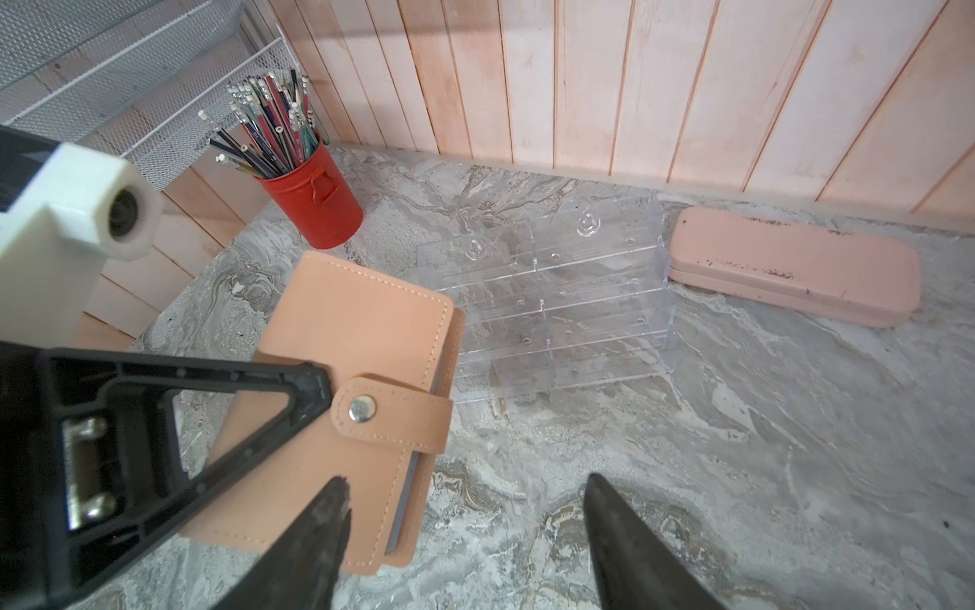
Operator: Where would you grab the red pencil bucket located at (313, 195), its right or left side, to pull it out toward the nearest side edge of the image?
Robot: left
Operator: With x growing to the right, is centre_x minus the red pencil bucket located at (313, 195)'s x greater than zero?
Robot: yes
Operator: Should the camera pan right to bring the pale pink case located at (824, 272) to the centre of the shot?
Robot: yes
